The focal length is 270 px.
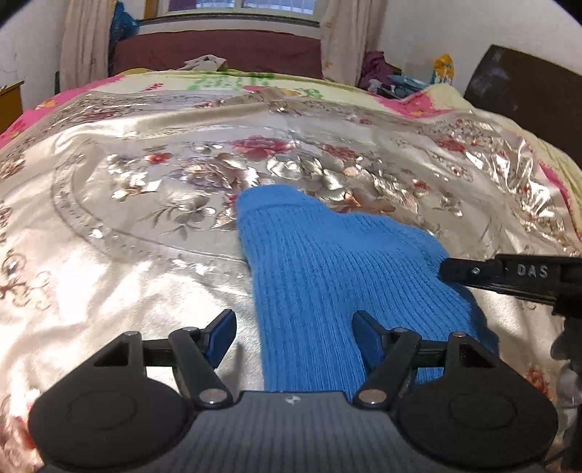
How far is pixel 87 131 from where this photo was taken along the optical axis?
33.6 cm

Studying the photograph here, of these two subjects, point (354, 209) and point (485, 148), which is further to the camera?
point (485, 148)

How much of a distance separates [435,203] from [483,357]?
0.348m

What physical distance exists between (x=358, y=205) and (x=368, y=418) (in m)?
0.291

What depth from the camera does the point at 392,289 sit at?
17.7cm

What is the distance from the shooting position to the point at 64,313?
6.01 inches

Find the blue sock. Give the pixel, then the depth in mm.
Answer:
(327, 276), 172 mm

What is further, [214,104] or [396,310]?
[214,104]

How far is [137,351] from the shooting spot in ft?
0.249

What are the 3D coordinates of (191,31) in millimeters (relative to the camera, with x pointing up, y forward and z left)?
(1632, 1394, 750)

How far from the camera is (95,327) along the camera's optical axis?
0.156m

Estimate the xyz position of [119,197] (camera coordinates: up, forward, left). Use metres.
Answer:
(0.062, 0.258, 0.197)

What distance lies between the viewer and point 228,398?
60 millimetres

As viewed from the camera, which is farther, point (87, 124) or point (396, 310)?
point (87, 124)

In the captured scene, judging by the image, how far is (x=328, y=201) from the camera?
31.7cm

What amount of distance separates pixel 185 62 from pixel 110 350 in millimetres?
2012

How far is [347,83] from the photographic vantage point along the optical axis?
1631 mm

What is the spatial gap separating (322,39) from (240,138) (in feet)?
5.703
